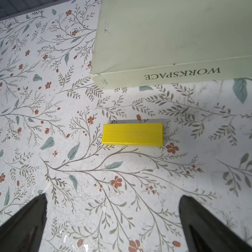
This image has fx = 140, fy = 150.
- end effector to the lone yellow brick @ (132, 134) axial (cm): 11
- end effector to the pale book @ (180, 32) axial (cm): 16
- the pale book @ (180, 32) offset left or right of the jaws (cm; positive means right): +9
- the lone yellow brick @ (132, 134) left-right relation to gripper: right
